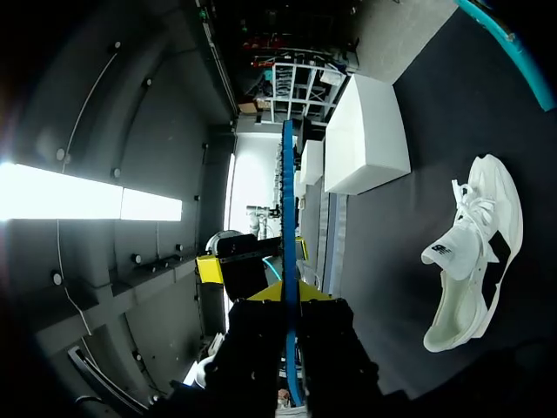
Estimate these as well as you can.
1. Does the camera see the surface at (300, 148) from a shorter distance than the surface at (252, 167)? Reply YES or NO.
YES
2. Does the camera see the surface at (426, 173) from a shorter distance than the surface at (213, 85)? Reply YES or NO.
YES
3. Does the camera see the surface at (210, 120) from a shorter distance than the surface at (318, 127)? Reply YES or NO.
NO
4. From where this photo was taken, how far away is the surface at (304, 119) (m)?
3.25
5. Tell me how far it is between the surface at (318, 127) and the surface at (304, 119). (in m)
0.46
